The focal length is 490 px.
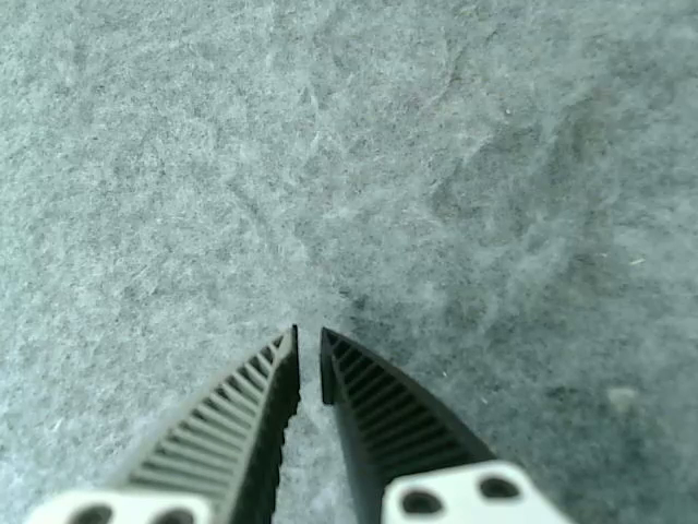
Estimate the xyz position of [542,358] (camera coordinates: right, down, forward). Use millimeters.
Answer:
(55, 26, 140)

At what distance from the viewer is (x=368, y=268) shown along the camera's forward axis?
0.156 metres

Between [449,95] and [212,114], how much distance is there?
84 millimetres

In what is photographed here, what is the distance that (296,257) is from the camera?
16.1cm

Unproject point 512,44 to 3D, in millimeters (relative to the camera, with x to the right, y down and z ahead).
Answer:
(53, -71, 159)

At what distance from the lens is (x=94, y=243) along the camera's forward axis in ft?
0.587

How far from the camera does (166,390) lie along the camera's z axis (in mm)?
162

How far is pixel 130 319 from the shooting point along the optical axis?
0.170 metres

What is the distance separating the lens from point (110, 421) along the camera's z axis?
0.539 feet

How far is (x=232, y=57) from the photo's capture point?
18.0 centimetres

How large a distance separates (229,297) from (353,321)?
0.141 ft

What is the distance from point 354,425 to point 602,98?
12.4 centimetres

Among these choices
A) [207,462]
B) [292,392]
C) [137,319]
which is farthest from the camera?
[137,319]

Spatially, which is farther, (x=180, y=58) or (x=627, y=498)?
(x=180, y=58)

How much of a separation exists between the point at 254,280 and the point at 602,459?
11.4cm

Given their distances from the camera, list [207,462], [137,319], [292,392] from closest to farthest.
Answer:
[207,462], [292,392], [137,319]

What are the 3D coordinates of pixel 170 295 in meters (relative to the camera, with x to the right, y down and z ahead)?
(-0.061, 0.010, 0.169)

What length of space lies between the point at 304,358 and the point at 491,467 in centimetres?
8.3

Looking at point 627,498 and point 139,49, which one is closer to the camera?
point 627,498

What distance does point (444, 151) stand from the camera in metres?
0.158

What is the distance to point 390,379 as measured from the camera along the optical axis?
109mm

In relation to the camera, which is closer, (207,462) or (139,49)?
(207,462)

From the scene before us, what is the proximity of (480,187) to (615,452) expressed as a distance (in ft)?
0.273
